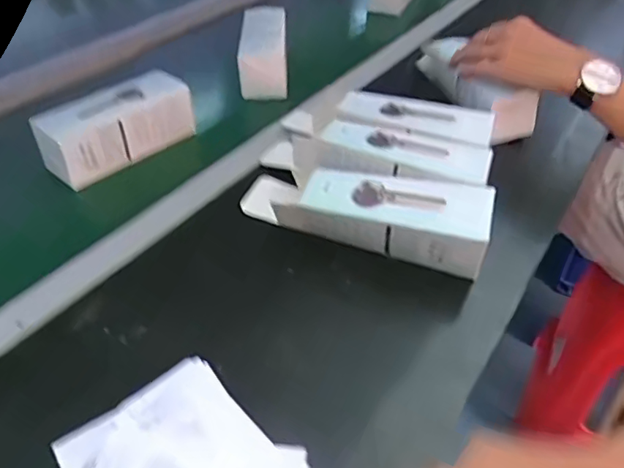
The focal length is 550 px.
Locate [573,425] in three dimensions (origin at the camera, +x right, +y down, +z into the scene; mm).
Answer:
(470, 345, 984)

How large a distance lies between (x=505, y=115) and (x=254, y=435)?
1.537 ft

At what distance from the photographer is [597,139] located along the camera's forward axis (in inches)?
24.63

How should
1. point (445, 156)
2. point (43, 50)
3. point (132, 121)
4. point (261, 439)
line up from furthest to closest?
point (43, 50) > point (132, 121) > point (445, 156) > point (261, 439)

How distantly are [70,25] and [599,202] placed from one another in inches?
48.25

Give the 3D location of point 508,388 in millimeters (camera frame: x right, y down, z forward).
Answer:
(430, 338, 1195)

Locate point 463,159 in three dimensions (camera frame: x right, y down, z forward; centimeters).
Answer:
(14.3, -7.1, 51.6)

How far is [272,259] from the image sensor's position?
1.618 feet

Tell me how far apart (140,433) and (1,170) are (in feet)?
1.506

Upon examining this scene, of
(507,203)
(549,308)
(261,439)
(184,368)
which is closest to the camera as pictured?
(261,439)

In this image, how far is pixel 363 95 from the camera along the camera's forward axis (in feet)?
1.975

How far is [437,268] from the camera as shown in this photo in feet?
1.614

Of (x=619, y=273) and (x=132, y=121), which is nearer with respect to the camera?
(x=132, y=121)

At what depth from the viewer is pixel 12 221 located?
669mm

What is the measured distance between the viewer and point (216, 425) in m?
0.337

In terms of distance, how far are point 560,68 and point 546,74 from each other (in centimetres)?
1.5

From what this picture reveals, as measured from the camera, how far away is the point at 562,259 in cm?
142.7

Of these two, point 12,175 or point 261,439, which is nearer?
point 261,439

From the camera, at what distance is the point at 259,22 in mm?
765

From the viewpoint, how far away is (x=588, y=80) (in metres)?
0.542

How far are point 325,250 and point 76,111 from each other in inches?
12.19

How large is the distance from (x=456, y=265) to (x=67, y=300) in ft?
1.077

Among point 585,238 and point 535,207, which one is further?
point 585,238
